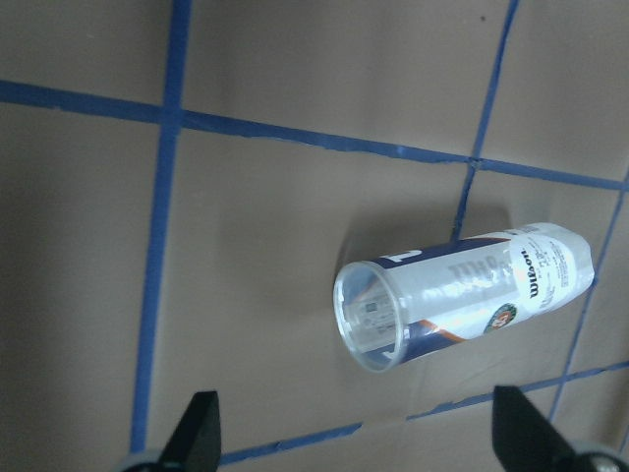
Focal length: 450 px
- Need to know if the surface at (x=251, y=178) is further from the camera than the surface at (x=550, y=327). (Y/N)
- N.
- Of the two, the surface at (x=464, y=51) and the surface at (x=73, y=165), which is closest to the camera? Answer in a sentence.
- I'd say the surface at (x=73, y=165).
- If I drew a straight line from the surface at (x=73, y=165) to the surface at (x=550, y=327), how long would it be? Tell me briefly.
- 491 millimeters
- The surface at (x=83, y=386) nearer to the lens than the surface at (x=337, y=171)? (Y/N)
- Y.
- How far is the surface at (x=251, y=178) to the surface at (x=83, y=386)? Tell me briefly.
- Approximately 161 millimeters.
